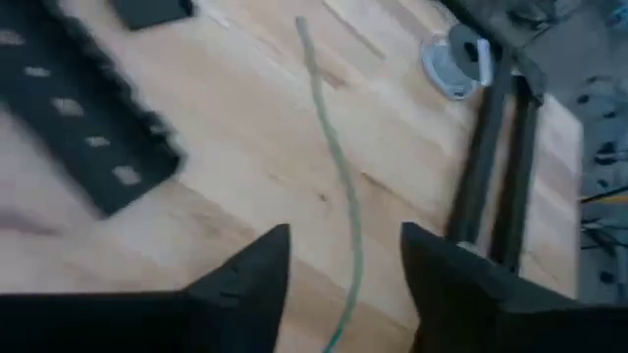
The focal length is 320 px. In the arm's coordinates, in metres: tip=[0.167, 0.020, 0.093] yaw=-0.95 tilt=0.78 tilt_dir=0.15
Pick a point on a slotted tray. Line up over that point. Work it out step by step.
Slotted tray: pixel (64, 88)
Where the gripper would land: (261, 254)
Offset right in the picture ~ -0.124 m
Offset up in the picture ~ 0.088 m
Picture right, in the arm's axes = (cos(yaw), sin(yaw)) = (cos(-0.95), sin(-0.95)) = (0.582, -0.813)
Picture up, in the arm's axes = (-sin(yaw), cos(yaw)) = (0.813, 0.582)
Move = offset right * picture right + offset up * picture up = -0.124 * (0.582, -0.813) + 0.088 * (0.813, 0.582) = (-0.001, 0.152) m
Goal = tip + move = (0.167, 0.020) + (-0.001, 0.152) = (0.166, 0.172) m
Distance to move = sqrt((-0.001)**2 + 0.152**2) = 0.152 m
Lined up already (within 0.02 m)? 0.152 >= 0.02, so no
